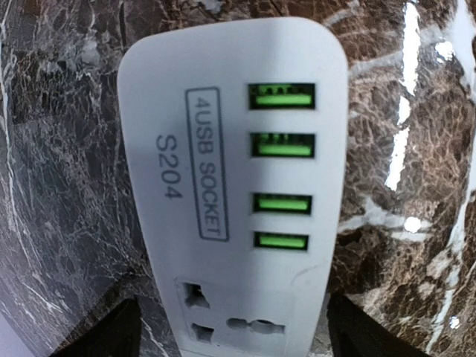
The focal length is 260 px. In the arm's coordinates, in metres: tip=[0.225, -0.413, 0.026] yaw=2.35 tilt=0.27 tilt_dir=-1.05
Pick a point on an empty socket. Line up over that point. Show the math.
Empty socket: at (238, 313)
Where the gripper would land: (237, 314)
Gap right in the picture ≈ 0.005 m
Gap up in the picture ≈ 0.023 m
Picture right, in the arm's axes = (cos(yaw), sin(yaw)) = (cos(2.35), sin(2.35)) = (-0.703, 0.711)
Picture up, in the arm's axes = (-sin(yaw), cos(yaw)) = (-0.711, -0.703)
Move = gap right · picture right + gap up · picture up = 0.005 · (-0.703, 0.711) + 0.023 · (-0.711, -0.703) = (-0.020, -0.013) m
Target = tip + move = (0.225, -0.413) + (-0.020, -0.013) = (0.205, -0.426) m
Distance to move = √((-0.020)² + (-0.013)²) = 0.024 m
Lined up to begin with (within 0.02 m)? 0.024 ≥ 0.02, so no
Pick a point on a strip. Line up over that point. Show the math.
Strip: at (231, 187)
Where the gripper would land: (237, 314)
Gap right in the picture ≈ 0.005 m (measured in the arm's xy plane; from this camera angle, the point appears left of the landing spot)
Gap up in the picture ≈ 0.063 m
Picture right, in the arm's axes = (cos(yaw), sin(yaw)) = (cos(2.35), sin(2.35)) = (-0.703, 0.711)
Picture up, in the arm's axes = (-sin(yaw), cos(yaw)) = (-0.711, -0.703)
Move = gap right · picture right + gap up · picture up = 0.005 · (-0.703, 0.711) + 0.063 · (-0.711, -0.703) = (-0.048, -0.041) m
Target = tip + move = (0.225, -0.413) + (-0.048, -0.041) = (0.177, -0.454) m
Distance to move = √((-0.048)² + (-0.041)²) = 0.063 m
Lined up to begin with (within 0.02 m)? 0.063 ≥ 0.02, so no
